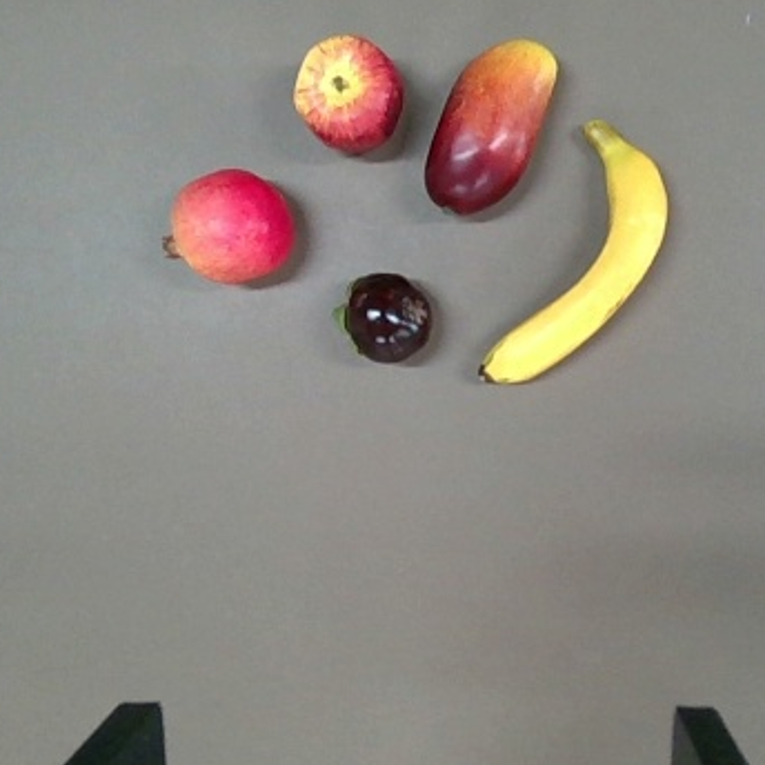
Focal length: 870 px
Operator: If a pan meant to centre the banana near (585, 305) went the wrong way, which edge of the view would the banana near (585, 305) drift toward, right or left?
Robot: right
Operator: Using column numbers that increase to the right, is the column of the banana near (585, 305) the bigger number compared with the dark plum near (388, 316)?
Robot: yes
